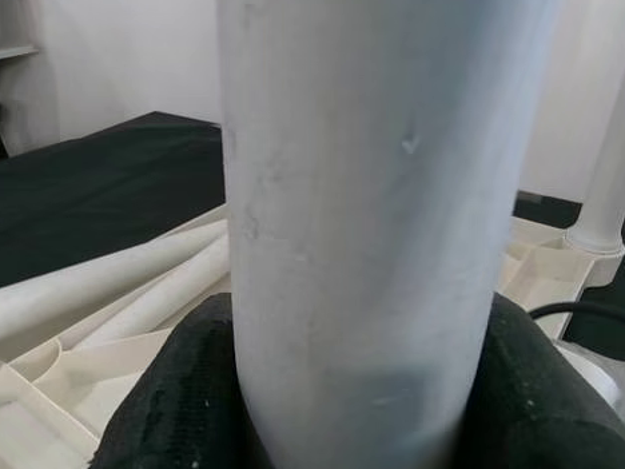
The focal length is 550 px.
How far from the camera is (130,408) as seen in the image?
0.06 meters

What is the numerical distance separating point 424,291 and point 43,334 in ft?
1.24

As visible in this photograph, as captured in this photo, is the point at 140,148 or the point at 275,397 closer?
the point at 275,397

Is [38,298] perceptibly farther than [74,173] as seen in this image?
No

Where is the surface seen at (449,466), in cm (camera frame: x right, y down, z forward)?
(1.7, 3.0, 6.9)

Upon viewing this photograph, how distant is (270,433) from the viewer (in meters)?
0.06

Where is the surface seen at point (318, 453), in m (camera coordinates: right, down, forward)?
(0.001, 0.025, 0.062)

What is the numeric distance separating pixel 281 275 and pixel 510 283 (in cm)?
44.8

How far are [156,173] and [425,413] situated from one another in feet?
2.45

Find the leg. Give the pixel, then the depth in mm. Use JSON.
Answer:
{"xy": [362, 225], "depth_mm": 56}

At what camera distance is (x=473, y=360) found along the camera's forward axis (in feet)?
0.21

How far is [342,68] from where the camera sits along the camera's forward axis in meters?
0.06

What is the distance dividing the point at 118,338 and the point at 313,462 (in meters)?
0.34

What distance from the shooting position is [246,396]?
0.07 metres

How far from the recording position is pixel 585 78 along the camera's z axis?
0.64 meters

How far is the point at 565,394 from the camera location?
0.06 m

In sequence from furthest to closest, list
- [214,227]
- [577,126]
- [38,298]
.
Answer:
[577,126] > [214,227] > [38,298]

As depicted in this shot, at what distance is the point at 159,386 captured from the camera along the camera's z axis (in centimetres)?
6.4
